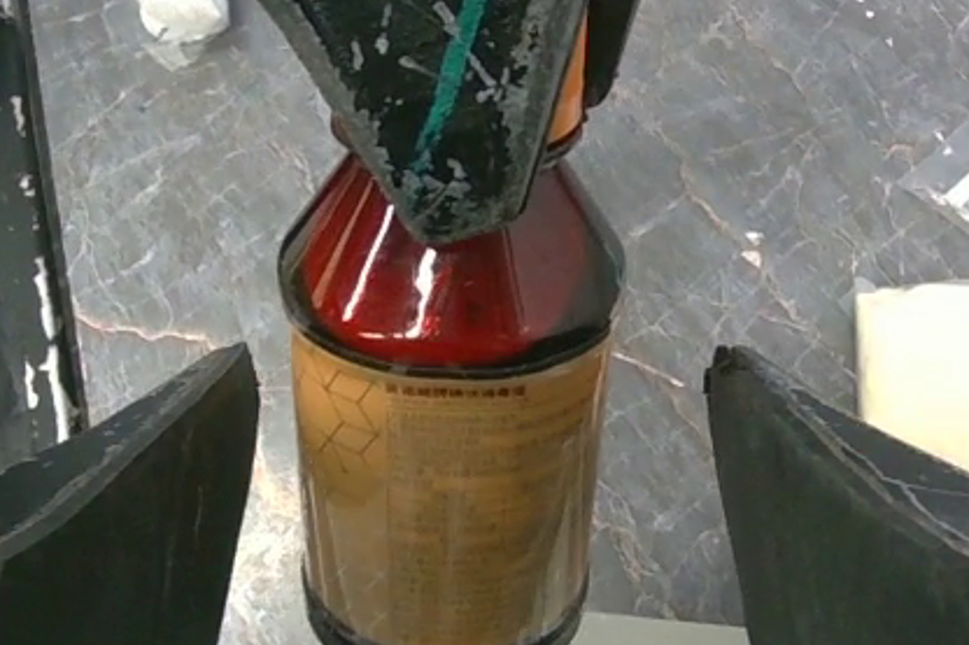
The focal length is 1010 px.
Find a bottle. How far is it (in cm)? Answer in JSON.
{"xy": [453, 459], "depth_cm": 11.9}
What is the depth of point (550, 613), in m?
0.14
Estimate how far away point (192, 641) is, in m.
0.12
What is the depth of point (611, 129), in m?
0.34
